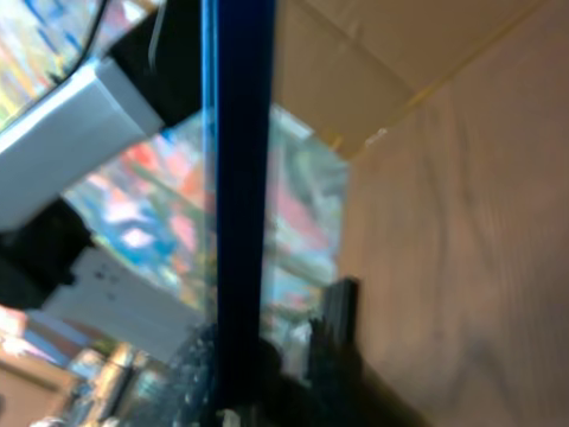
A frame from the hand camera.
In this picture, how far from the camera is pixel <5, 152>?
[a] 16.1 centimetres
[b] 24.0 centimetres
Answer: b
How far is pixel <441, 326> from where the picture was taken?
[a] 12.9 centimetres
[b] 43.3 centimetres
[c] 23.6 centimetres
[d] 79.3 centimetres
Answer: b
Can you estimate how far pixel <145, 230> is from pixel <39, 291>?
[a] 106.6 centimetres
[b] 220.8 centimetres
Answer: a
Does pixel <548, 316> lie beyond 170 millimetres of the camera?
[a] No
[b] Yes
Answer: b
